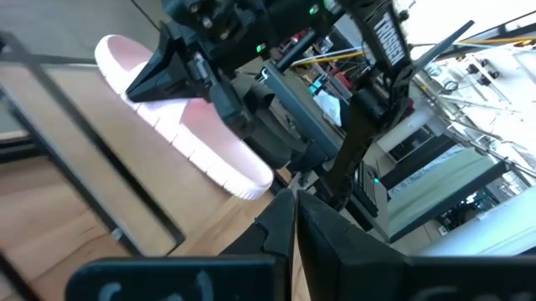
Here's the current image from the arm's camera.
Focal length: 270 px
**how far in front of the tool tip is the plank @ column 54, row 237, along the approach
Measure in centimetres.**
15.2

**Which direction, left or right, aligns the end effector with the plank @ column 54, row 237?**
left

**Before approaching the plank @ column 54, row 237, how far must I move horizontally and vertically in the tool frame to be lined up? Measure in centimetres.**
25.1 to the left, then 13.5 down

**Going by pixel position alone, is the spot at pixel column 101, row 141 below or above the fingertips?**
above

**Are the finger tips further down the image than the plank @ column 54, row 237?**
no

